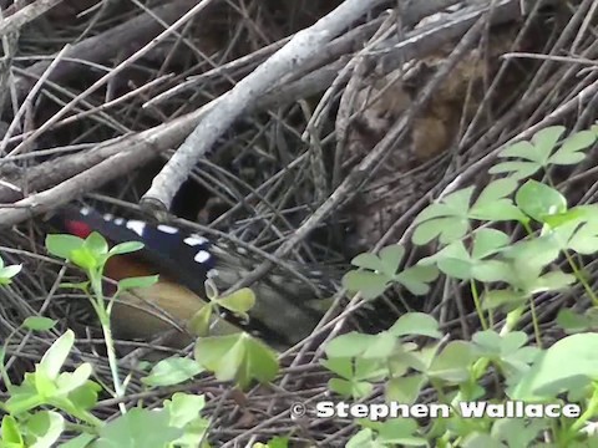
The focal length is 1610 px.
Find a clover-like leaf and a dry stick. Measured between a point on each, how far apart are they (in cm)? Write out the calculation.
Clover-like leaf: pixel (543, 152), depth: about 39.5 cm
Dry stick: pixel (365, 173), depth: about 50.6 cm
Gap across the image: about 3.2 cm
Depth gap = 50.6 - 39.5 = 11.1 cm
Straight-line distance = sqrt(gap across the image^2 + depth gap^2) = sqrt(3.2^2 + 11.1^2) = 11.6 cm
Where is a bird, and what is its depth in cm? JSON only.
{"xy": [192, 279], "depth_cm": 50.4}
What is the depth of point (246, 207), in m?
0.56
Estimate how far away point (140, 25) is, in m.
0.59
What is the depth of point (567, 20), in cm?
51.2
